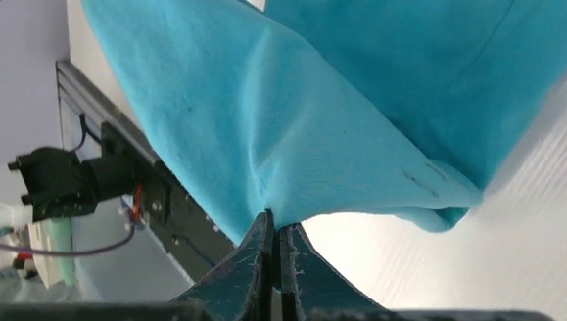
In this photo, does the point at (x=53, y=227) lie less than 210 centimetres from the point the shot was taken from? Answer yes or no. Yes.
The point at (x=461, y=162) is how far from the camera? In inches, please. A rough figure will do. About 10 inches.
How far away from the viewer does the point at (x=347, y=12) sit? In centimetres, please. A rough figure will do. About 28 centimetres.
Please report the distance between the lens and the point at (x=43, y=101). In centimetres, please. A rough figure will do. About 80 centimetres.
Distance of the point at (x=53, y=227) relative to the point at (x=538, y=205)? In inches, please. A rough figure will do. About 38 inches.
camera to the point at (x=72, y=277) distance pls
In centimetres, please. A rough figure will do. About 104 centimetres.
